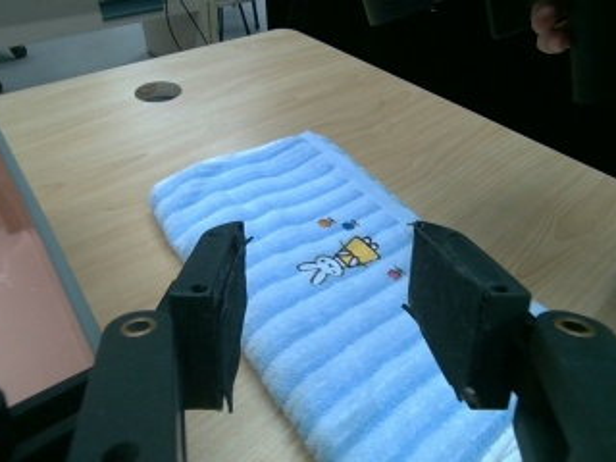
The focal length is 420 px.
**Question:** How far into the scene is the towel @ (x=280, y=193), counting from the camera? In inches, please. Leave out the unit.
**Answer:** 12.2

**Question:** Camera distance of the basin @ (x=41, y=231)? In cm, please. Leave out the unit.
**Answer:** 16.3

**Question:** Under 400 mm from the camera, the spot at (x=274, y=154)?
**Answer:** yes

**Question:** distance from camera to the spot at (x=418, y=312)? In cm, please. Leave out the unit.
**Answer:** 9.7

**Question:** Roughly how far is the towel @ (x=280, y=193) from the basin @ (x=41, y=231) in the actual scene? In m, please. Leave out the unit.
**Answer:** 0.173

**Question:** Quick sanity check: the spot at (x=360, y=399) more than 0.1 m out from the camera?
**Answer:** yes

